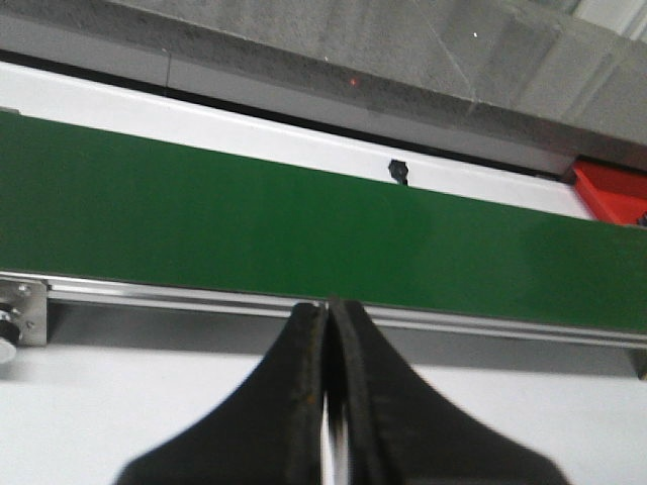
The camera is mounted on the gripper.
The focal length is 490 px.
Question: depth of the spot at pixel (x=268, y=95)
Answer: 61.0 cm

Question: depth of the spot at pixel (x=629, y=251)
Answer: 53.7 cm

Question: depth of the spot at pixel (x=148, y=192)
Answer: 37.1 cm

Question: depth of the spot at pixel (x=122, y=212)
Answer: 35.0 cm

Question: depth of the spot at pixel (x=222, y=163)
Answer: 42.3 cm

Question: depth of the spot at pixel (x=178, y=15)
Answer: 52.7 cm

